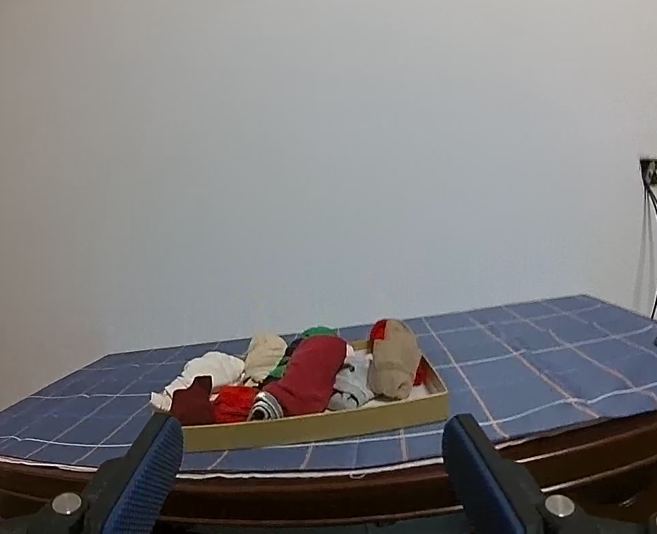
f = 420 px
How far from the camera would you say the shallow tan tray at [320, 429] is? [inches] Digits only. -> 15.1
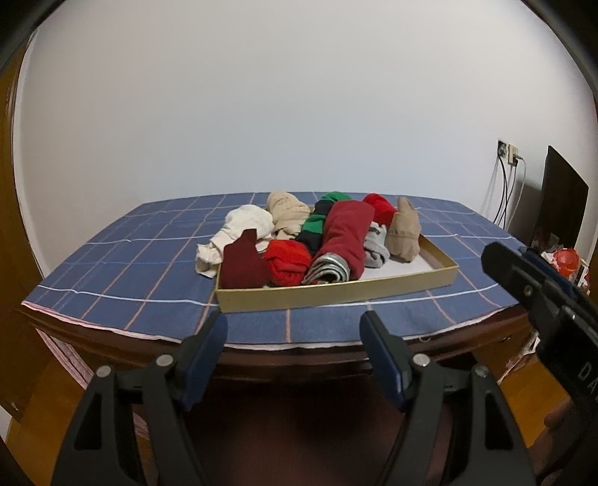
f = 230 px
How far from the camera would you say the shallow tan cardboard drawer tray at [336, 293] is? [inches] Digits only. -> 8.8
